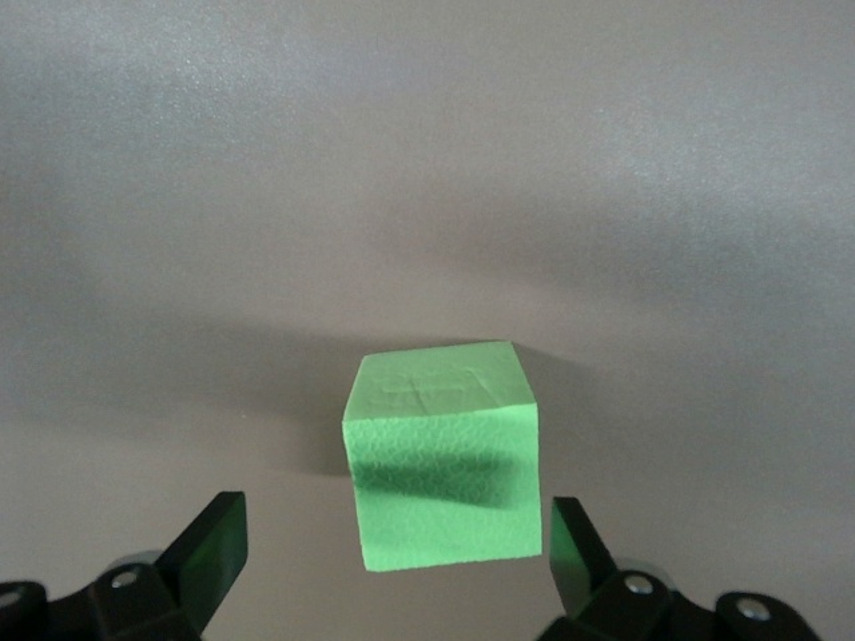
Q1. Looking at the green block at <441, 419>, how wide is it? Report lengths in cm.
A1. It's about 5.8 cm across.

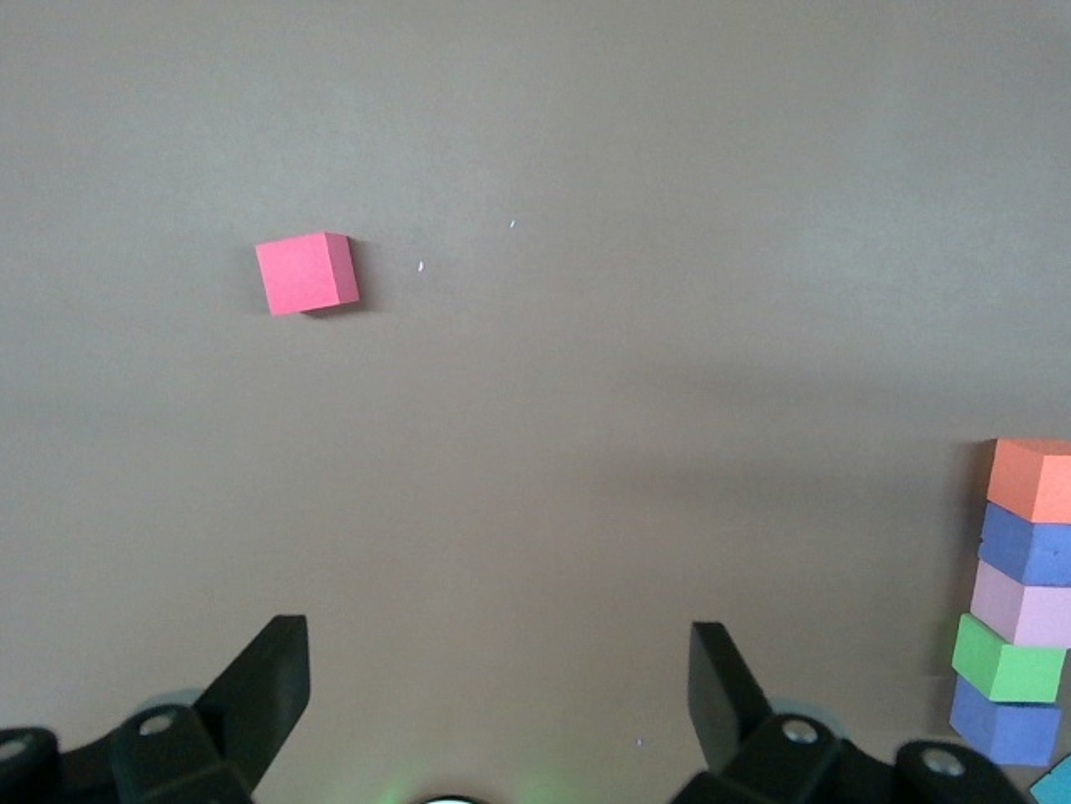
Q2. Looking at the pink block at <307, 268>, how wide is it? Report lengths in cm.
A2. It's about 7.4 cm across.

